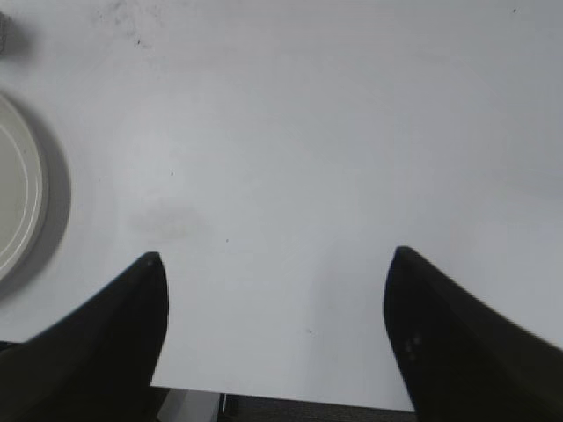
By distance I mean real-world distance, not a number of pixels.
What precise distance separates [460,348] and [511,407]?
1.7 centimetres

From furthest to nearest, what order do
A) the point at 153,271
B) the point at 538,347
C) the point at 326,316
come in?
the point at 326,316 > the point at 153,271 > the point at 538,347

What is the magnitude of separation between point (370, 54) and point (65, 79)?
273 millimetres

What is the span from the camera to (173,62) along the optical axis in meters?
0.388

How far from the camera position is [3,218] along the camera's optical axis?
362mm

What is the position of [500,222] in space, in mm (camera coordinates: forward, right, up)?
(366, 183, -23)

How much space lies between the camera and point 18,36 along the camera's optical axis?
39.3 cm

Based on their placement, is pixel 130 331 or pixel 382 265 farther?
pixel 382 265

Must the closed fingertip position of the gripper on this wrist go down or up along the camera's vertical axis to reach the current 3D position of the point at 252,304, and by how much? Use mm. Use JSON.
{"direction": "down", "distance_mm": 68}

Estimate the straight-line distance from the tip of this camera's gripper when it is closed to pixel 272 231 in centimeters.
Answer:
25.1

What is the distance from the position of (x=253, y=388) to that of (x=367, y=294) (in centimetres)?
12.1

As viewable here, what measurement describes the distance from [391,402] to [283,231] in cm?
16.3

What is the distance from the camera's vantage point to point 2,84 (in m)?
0.387

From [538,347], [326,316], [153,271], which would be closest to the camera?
[538,347]

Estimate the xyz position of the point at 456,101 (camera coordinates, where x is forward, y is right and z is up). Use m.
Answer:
(0.377, 0.150, 0.081)

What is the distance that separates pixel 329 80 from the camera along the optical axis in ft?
1.261

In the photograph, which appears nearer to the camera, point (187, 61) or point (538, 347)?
point (538, 347)

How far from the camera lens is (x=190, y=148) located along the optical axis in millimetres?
381

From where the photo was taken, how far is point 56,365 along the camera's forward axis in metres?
0.069

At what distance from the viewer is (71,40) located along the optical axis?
1.283ft

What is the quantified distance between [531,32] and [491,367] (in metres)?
0.405

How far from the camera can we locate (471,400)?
0.075 metres

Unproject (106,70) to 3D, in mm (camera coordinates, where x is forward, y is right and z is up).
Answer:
(388, -158, 111)

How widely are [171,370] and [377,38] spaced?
1.104ft

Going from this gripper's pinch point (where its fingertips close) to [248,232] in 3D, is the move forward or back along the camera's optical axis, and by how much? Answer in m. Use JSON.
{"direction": "forward", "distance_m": 0.251}

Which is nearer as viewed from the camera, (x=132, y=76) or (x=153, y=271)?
(x=153, y=271)

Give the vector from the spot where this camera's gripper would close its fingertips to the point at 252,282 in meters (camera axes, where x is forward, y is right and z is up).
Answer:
(0.247, -0.026, -0.049)
